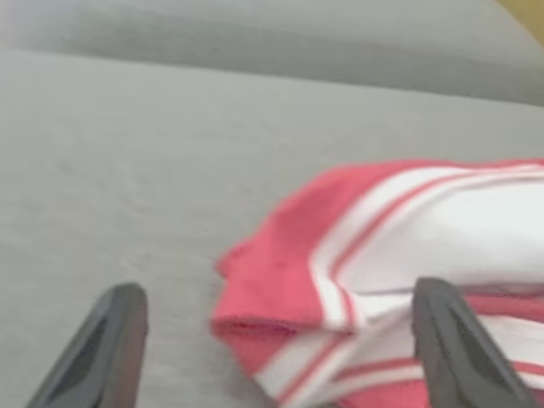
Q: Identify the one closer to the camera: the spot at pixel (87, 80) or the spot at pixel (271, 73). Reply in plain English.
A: Between the spot at pixel (87, 80) and the spot at pixel (271, 73), the one closer to the camera is the spot at pixel (87, 80).
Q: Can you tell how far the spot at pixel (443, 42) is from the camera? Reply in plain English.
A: Along the camera's viewing axis, the spot at pixel (443, 42) is 703 mm out.
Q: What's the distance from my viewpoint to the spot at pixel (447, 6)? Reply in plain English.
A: Measured from the camera, the spot at pixel (447, 6) is 762 mm away.
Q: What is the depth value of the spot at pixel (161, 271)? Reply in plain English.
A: In camera coordinates, the spot at pixel (161, 271) has a depth of 252 mm.
